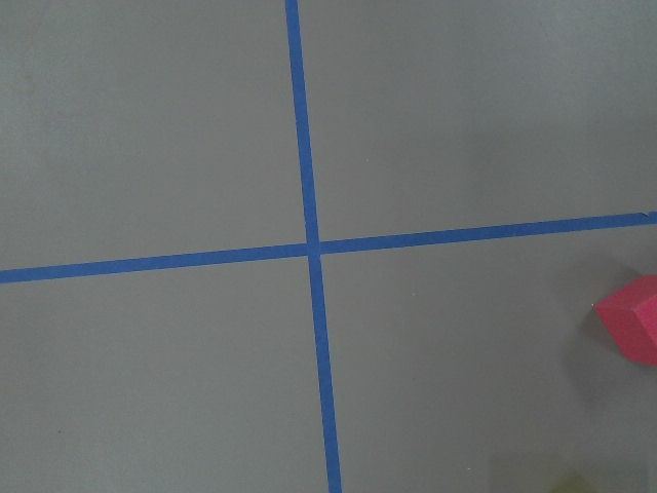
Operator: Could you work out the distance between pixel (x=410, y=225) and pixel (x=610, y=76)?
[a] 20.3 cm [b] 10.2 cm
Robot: a
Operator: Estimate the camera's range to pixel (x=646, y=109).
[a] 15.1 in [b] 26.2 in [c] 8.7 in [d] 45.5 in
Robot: a
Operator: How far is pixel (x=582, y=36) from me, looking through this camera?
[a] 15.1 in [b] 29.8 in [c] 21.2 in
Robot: a
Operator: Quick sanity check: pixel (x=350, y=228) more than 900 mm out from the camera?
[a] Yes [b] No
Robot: b
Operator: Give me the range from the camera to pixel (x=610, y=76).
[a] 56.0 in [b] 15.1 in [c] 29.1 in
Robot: b
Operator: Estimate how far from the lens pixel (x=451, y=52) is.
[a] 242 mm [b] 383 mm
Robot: b
